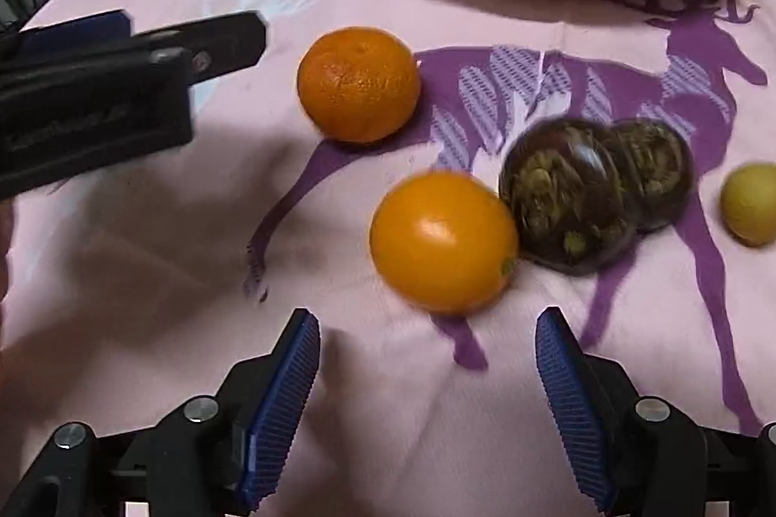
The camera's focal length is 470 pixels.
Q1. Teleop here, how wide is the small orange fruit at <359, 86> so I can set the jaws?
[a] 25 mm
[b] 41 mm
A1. [b] 41 mm

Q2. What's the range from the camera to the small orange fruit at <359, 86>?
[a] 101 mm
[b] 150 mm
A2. [b] 150 mm

